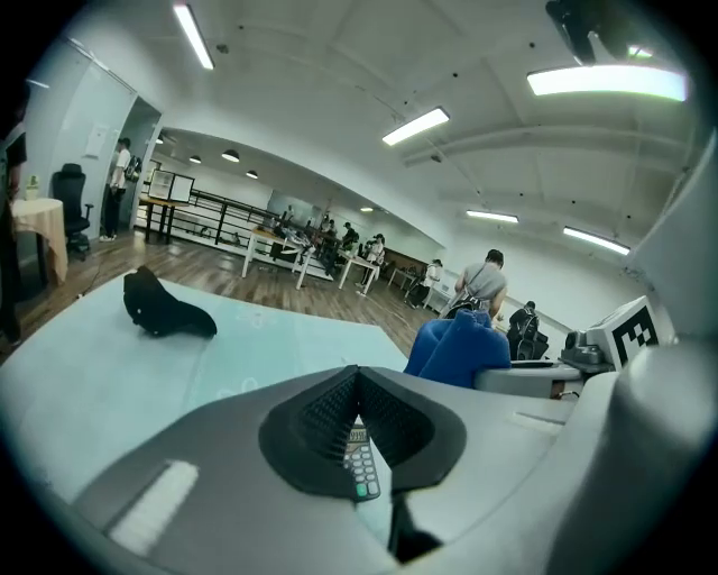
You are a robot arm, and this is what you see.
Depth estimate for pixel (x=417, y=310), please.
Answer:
approx. 468 cm
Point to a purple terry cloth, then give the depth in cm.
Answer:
not in this picture
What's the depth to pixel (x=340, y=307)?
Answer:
approx. 283 cm
